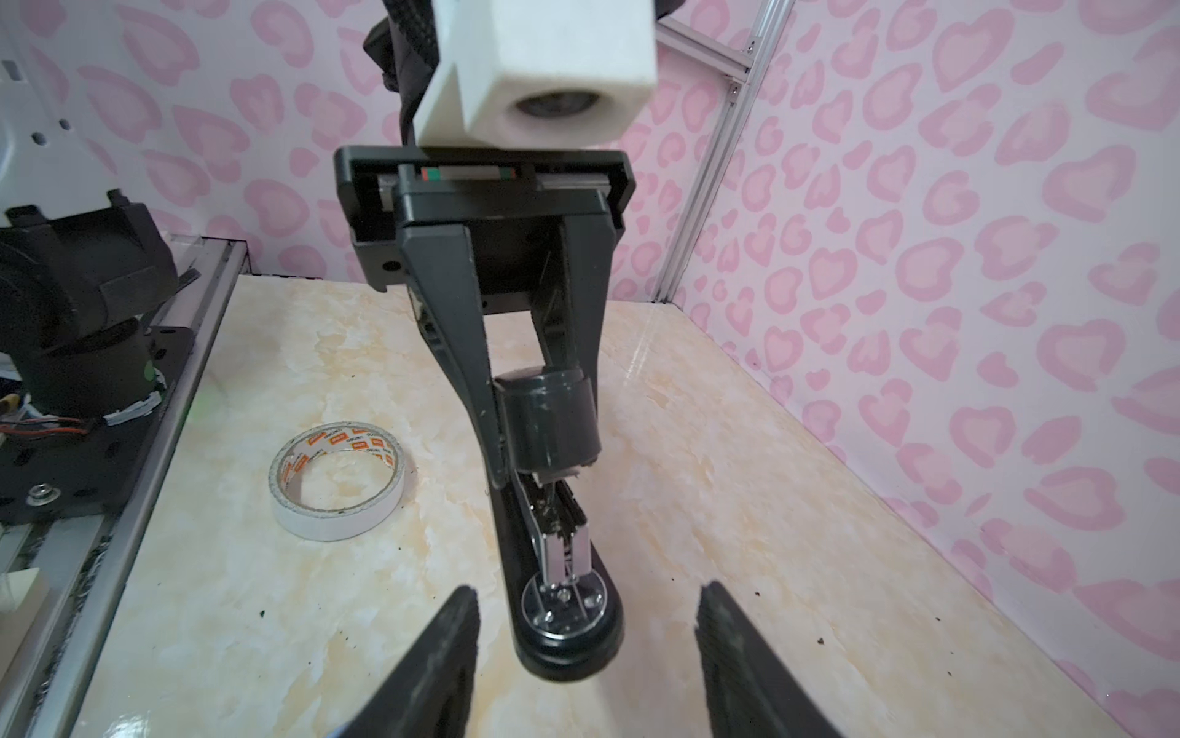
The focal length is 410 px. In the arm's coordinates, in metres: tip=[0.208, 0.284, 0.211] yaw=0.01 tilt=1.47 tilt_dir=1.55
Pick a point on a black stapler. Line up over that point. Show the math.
Black stapler: at (565, 614)
Going straight down, the gripper lands: below the image
Gap right in the image ≈ 0.003 m
Gap up in the image ≈ 0.015 m
Image right, in the arm's axes = (cos(yaw), sin(yaw)) = (cos(0.01), sin(0.01)) = (1.000, 0.010)
Image up, in the arm's axes = (-sin(yaw), cos(yaw)) = (-0.010, 1.000)
Move = gap right × image right + gap up × image up = 0.003 × (1.000, 0.010) + 0.015 × (-0.010, 1.000) = (0.003, 0.015) m
Goal = tip + move = (0.208, 0.284) + (0.003, 0.015) = (0.211, 0.299) m
Distance to move = √(0.003² + 0.015²) = 0.015 m
Lined up already (within 0.02 m)? 0.015 < 0.02, so yes
